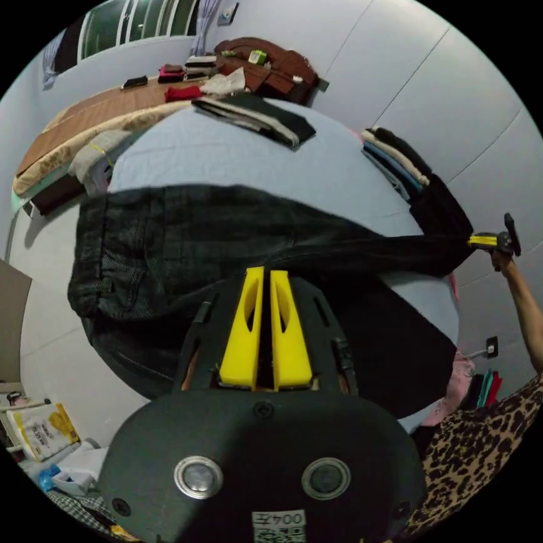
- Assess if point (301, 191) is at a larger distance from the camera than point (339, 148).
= no
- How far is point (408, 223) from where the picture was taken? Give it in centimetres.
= 62.9
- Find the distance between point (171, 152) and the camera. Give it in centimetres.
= 34.0
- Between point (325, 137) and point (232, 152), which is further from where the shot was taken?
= point (325, 137)
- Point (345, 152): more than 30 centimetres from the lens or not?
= yes
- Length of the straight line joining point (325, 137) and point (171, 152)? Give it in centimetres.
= 64.4
